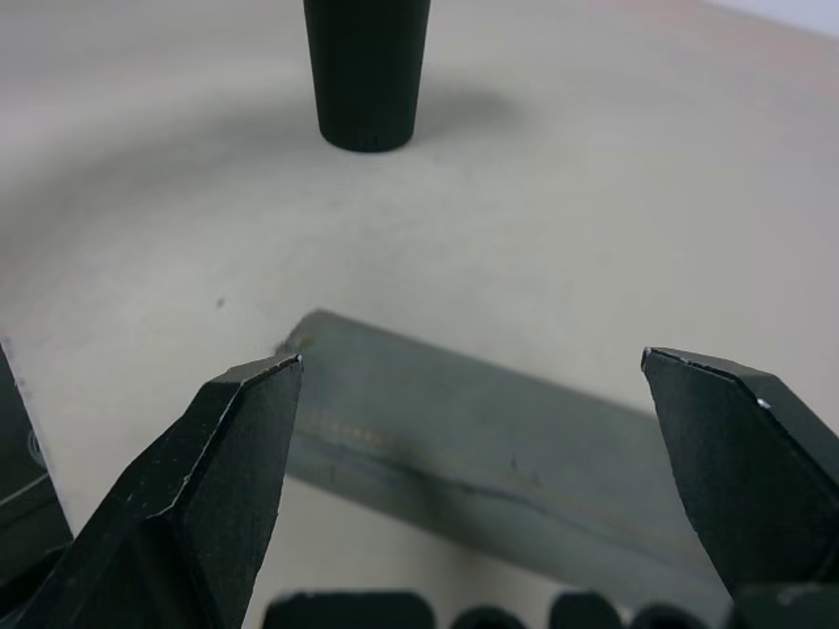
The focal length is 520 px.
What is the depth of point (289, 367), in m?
0.100
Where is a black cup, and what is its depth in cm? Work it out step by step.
Location: (365, 42)
Endpoints: (313, 76), (420, 76)
Apparent size = 420 - 313 = 107 px
Actual size ≈ 5.7 cm
Distance from the camera = focal length · actual size / apparent size = 520 · 5.7 / 107 = 27.7 cm
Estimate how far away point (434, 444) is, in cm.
16.7
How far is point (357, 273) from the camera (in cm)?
22.3
